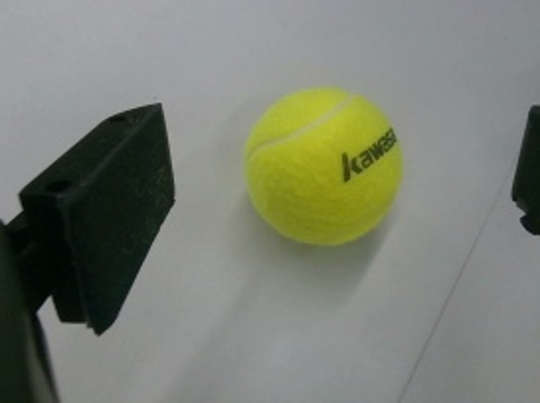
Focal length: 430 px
Q1. Give your best guess for how wide the yellow-green tennis ball at (323, 149) is.
A) 41 mm
B) 61 mm
A1. B

